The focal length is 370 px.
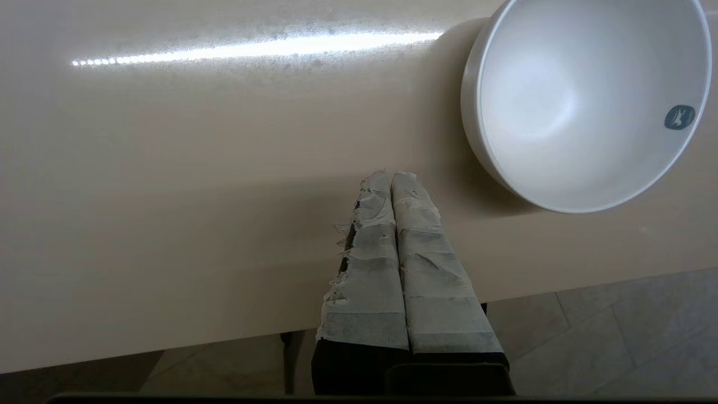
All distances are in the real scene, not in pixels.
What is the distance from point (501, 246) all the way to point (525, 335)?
3.715 ft

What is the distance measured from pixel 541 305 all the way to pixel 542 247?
1082 millimetres

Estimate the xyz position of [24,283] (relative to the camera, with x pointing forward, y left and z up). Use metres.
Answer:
(0.203, 0.186, -0.044)

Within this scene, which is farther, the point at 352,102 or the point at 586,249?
the point at 586,249

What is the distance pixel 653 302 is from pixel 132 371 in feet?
5.049

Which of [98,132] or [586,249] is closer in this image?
[98,132]

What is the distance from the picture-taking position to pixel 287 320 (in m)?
0.239

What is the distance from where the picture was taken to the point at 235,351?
117.5 cm

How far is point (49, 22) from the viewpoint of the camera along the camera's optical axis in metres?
0.176

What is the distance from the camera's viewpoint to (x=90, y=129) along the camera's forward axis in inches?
7.48

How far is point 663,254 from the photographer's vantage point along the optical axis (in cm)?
26.9

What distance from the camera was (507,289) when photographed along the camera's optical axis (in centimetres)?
25.6

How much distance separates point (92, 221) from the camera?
201 millimetres

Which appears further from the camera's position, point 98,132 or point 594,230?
point 594,230

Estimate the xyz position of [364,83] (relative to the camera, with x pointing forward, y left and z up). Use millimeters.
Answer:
(207, -2, 68)

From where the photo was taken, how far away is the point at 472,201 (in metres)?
0.236

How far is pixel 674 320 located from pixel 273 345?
1391 mm

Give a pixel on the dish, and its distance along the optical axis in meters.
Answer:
[583,100], 0.208 meters
